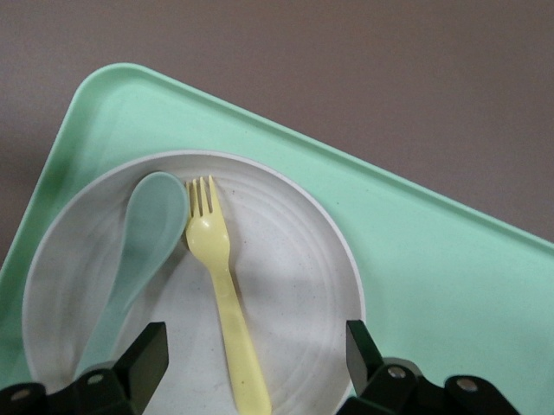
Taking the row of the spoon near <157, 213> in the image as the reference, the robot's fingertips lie below it.
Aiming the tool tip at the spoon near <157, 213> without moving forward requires 6.1 cm left and 5.3 cm up.
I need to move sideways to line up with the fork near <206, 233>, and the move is 3.2 cm left.
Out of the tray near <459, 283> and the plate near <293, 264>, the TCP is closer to the plate.
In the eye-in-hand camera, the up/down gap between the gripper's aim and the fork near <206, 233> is 4.1 cm up.
